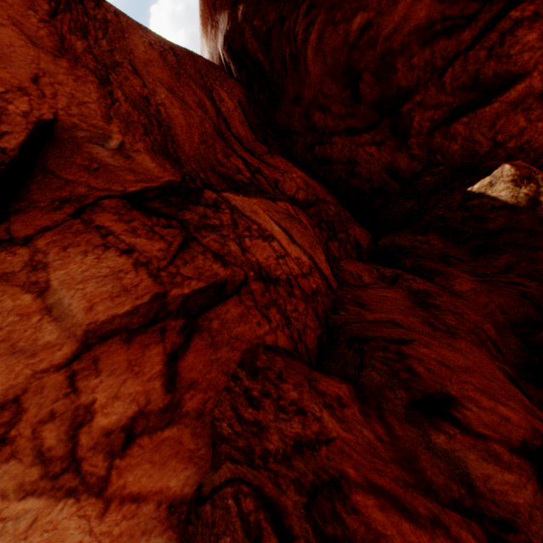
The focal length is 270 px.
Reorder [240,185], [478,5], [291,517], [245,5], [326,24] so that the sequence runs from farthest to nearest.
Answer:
[245,5]
[326,24]
[478,5]
[240,185]
[291,517]

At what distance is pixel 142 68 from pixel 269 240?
228 inches

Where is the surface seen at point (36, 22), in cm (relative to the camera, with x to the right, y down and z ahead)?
(-458, -485, 529)

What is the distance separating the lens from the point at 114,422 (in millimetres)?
2477

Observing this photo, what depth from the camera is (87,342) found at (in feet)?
9.14

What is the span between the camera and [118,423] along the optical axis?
248cm

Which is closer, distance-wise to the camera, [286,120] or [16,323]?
[16,323]

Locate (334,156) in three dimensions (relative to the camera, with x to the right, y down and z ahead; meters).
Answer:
(2.33, -4.23, 10.00)

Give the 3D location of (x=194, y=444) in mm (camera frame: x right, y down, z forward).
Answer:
(-733, 1648, 2592)

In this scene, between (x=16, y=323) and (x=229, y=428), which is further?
(x=16, y=323)

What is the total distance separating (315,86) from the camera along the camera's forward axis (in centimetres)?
892

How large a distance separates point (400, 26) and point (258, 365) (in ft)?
30.0

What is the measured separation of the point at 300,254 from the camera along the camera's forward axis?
536 cm

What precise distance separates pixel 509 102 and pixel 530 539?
8.80 meters

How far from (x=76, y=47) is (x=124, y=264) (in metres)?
5.57

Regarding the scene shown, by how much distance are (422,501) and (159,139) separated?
6556mm

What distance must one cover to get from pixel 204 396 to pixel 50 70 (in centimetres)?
644

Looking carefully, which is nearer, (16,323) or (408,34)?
(16,323)

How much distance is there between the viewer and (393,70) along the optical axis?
24.7ft

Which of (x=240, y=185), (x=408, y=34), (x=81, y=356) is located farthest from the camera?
(x=408, y=34)

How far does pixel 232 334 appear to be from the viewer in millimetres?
3371

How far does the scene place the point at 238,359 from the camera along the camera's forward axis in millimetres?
3240

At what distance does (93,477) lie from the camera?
2252 millimetres
